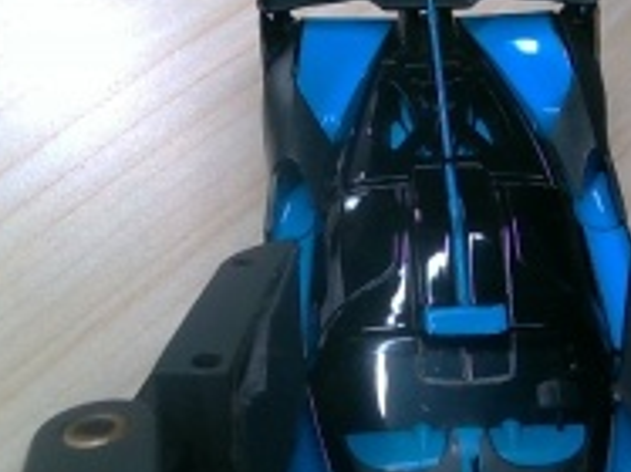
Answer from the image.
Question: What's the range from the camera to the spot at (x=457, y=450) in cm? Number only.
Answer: 9.9

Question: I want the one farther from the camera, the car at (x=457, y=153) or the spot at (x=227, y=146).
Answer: spot at (x=227, y=146)

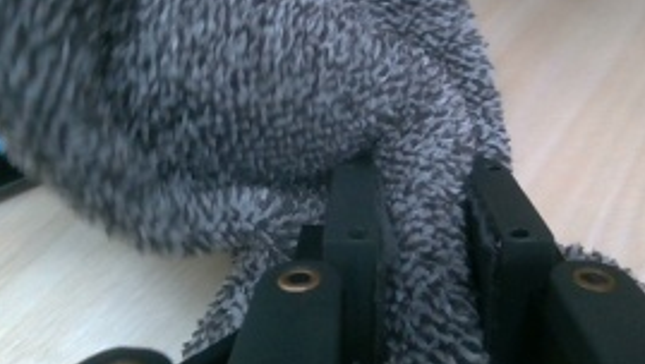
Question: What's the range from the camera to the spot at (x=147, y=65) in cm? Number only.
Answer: 8.2

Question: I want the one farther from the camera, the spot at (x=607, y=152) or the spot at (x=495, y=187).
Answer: spot at (x=607, y=152)

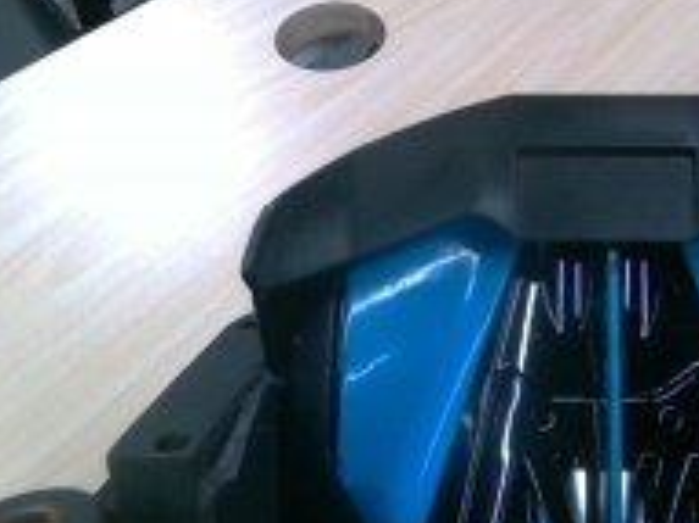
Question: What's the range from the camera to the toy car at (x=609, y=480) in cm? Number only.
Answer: 6.7

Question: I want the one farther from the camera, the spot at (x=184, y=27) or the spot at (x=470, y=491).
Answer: spot at (x=184, y=27)

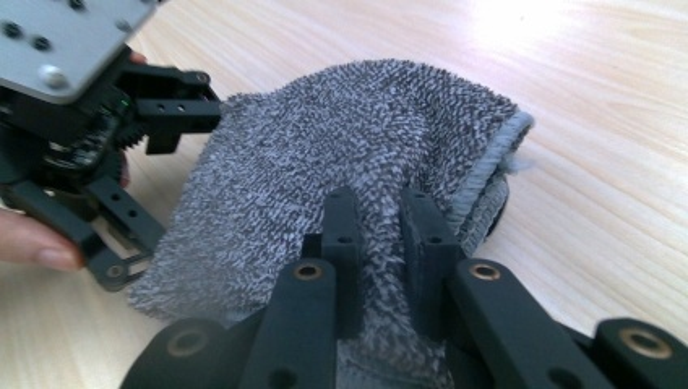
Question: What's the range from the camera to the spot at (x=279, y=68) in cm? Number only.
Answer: 28.1

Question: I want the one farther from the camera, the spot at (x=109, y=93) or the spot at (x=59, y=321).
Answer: spot at (x=59, y=321)

